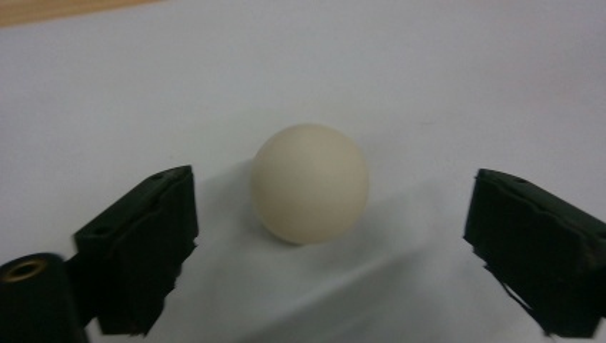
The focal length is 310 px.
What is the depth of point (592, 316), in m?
0.060
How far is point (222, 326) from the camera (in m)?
0.098
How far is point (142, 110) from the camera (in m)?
0.141
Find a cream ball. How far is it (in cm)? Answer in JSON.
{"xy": [309, 183], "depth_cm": 8.9}
